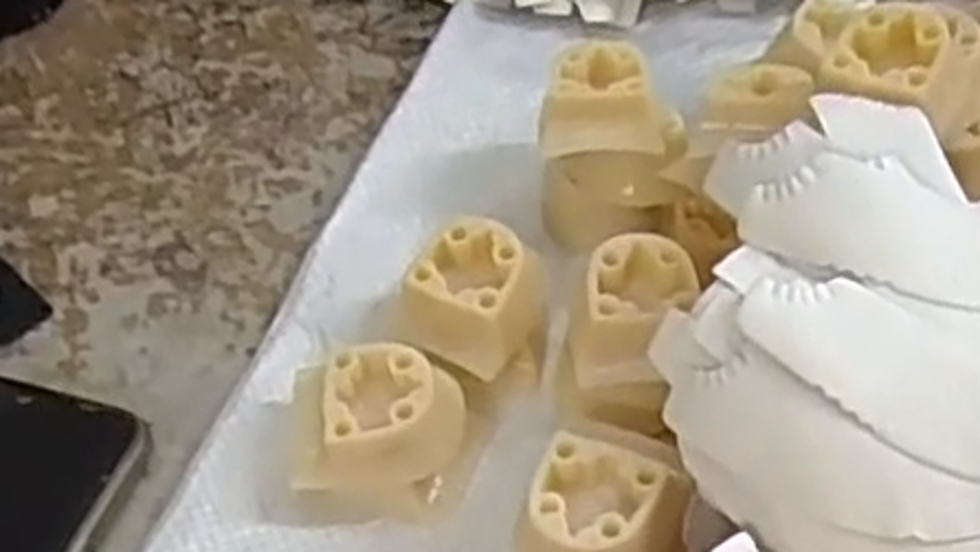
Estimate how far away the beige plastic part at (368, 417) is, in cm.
36.7
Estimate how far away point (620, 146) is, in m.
0.400
